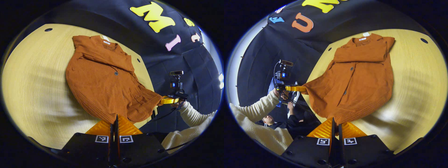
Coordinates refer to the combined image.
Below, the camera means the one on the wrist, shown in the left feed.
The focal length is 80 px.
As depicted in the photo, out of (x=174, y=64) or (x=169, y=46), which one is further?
(x=174, y=64)

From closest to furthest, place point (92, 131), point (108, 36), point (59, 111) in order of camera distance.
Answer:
point (92, 131)
point (59, 111)
point (108, 36)

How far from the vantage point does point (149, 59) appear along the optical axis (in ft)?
2.160

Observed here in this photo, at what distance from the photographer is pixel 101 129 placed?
0.082 metres

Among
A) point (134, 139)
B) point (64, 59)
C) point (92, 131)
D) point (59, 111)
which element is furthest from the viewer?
point (64, 59)

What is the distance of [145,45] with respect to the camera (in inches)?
19.03

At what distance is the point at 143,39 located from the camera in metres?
0.417

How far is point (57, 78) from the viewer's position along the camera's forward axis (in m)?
0.168

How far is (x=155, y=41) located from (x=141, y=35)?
14.4 cm

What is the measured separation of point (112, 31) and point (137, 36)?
17.6 centimetres

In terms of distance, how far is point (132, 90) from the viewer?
0.321 metres

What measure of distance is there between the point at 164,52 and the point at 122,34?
0.464 metres

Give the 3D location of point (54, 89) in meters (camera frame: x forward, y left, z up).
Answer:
(0.154, 0.153, -0.016)

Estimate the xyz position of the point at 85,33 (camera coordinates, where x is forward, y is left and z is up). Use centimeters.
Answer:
(30.0, 15.1, 31.5)

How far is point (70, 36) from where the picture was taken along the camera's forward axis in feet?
0.783

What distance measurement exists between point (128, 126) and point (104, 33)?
1.727 feet

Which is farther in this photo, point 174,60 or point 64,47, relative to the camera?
point 174,60

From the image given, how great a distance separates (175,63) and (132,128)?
84.5 centimetres

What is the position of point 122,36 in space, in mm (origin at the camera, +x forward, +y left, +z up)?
(408, -65, 365)

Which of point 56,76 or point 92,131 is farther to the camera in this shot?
point 56,76

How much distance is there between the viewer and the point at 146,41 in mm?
435

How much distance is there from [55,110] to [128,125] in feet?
0.570

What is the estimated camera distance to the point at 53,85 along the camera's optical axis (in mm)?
156
